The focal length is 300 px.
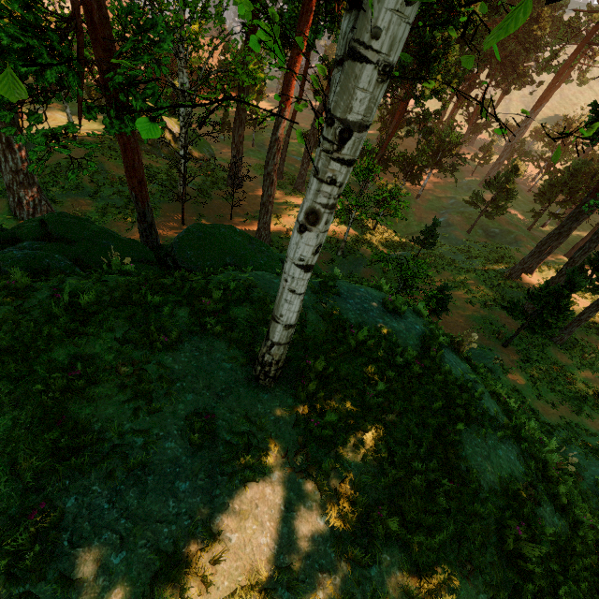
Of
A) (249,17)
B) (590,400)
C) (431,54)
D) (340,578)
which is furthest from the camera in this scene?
(431,54)

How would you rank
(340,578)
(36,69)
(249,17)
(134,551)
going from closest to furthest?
(249,17)
(134,551)
(340,578)
(36,69)

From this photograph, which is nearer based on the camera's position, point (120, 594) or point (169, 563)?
point (120, 594)

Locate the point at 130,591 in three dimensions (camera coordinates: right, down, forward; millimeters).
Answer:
(-1850, 3192, 3279)

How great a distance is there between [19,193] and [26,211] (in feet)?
3.56

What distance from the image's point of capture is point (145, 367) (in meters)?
5.05

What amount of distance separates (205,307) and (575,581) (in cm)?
918

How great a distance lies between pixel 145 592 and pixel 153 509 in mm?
770

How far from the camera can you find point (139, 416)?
450 cm

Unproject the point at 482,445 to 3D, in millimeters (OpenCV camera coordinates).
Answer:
(3866, 3095, 6328)

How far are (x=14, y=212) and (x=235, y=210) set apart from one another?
14333 mm

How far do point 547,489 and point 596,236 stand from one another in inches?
749

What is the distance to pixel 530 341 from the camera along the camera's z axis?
20906 millimetres

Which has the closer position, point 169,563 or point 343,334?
point 169,563

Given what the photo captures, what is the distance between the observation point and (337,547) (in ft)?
13.7

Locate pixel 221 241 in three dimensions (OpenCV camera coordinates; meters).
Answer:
(-2.77, -2.08, 10.62)

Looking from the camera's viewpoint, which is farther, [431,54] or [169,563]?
[431,54]

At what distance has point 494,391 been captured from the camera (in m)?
8.48

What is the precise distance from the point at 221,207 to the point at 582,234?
5025 cm

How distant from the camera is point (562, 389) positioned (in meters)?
18.0

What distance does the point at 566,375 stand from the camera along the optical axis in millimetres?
18938

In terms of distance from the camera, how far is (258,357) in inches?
207

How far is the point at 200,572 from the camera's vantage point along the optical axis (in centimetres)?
361
